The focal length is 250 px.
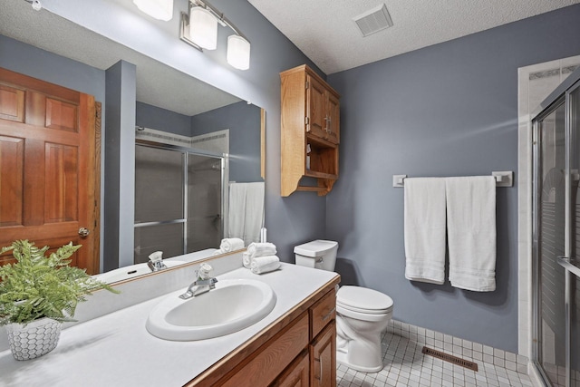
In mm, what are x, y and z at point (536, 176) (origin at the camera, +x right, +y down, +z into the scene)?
(1606, -112, 1600)

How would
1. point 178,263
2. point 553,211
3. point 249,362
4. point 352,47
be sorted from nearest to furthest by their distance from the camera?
point 249,362 < point 178,263 < point 553,211 < point 352,47

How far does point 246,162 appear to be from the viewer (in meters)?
1.53

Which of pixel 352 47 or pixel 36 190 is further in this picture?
pixel 352 47

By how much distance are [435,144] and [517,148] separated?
0.50m

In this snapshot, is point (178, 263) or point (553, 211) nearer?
point (178, 263)

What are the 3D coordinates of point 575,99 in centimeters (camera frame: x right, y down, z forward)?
(134, -44, 115)

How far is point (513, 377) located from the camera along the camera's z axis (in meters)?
1.65

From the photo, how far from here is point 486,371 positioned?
67.3 inches

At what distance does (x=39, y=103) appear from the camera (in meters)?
0.75

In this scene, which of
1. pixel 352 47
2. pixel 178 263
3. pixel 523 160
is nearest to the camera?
pixel 178 263

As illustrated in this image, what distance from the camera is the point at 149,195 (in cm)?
104

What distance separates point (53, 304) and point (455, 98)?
255cm

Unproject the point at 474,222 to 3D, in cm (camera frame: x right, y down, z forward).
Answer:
(134, 21, 178)

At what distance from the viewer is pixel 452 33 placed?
1.89 metres

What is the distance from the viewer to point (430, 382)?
1.59m

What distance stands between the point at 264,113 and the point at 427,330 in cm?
212

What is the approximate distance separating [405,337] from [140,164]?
2.33m

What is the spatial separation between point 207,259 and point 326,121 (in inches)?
55.5

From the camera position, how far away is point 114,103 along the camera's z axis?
0.92 m

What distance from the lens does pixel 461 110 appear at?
1.91m

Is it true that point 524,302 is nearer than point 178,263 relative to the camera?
No

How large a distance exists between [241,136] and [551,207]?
1.85 m
